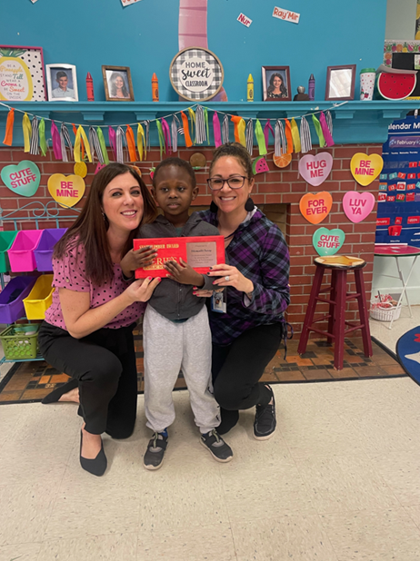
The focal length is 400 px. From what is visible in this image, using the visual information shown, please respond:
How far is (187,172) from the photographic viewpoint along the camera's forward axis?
5.12ft

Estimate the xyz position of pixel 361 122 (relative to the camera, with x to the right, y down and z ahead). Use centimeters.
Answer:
(105, -110, 280)

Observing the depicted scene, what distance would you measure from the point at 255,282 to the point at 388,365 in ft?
4.68

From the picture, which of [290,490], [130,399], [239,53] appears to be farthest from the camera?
[239,53]

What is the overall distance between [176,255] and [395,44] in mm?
3043

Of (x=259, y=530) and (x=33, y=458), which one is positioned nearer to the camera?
(x=259, y=530)

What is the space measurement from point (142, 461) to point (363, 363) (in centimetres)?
159

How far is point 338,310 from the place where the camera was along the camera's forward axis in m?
2.56

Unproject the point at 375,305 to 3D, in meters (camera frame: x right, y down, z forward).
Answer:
(1.41, 0.21, 3.42)

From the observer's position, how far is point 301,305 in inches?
121

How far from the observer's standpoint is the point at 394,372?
99.0 inches

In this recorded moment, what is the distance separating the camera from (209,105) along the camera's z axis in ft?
8.41

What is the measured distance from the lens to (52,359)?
5.74 feet

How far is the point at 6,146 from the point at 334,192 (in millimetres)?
2245

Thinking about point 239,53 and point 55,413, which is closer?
point 55,413

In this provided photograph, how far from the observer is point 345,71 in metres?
2.70

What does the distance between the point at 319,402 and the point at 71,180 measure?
2106mm

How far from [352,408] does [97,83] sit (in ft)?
8.23

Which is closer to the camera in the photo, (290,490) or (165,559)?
(165,559)

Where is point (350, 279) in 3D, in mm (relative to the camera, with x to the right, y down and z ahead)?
(1078, -10, 3074)

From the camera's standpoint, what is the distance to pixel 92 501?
1.56 meters

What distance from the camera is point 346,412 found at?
2106 mm

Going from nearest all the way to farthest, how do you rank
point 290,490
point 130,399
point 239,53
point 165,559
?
point 165,559 → point 290,490 → point 130,399 → point 239,53
